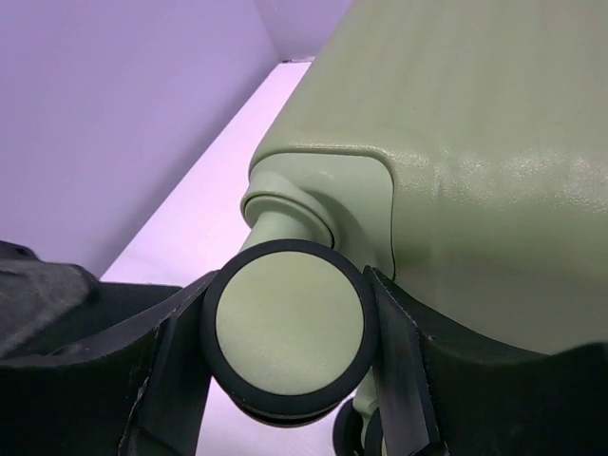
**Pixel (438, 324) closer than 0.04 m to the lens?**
no

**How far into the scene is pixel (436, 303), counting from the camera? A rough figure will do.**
0.16 m

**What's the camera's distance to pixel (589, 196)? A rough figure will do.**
0.11 m

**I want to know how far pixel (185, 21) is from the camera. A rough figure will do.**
0.62 m

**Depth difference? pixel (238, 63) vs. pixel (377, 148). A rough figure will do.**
0.58 m

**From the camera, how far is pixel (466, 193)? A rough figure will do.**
0.13 m

